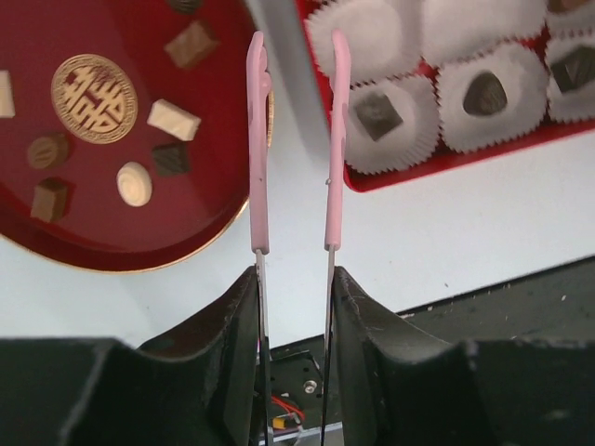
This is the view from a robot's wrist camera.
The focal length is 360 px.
(1) Do I correct left or right to get aligned with the dark brown chocolate cube at <50, 197>?
Solution: left
(2) What's the distance between the gripper's fingertips and the red plate at <102, 234>?
Solution: 276 mm
(3) Question for the scene: gripper goes 300 mm ahead in its facing direction — is the dark brown chocolate cube at <50, 197> still beyond it?
Solution: nope
